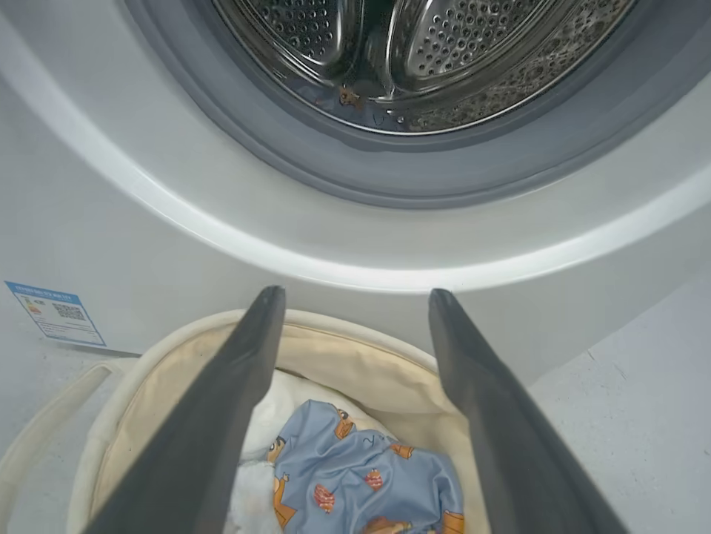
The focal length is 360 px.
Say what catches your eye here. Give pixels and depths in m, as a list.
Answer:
- steel drum (412,60): 0.509 m
- blue label (56,313): 0.375 m
- clothes (369,481): 0.301 m

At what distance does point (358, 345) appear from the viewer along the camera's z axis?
12.85 inches

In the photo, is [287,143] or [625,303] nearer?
[287,143]

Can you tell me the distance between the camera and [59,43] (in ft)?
0.616

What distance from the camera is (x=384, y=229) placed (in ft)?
0.959

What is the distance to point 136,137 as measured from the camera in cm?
23.2

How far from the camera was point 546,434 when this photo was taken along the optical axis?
6.4cm

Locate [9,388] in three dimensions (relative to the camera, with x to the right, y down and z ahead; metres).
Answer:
(-0.388, 0.136, 0.405)

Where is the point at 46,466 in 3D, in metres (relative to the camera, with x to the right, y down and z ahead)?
(-0.316, 0.204, 0.370)

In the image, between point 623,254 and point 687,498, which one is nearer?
point 623,254

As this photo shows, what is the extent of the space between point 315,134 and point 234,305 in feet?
0.557

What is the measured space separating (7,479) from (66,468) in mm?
150

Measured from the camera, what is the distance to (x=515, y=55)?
0.484 metres

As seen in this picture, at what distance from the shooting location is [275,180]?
25.9cm

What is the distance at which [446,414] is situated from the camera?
13.02 inches

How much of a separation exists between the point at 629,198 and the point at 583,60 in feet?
0.337

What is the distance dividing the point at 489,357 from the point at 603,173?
23.2 cm

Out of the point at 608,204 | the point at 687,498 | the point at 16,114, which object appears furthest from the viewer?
the point at 687,498
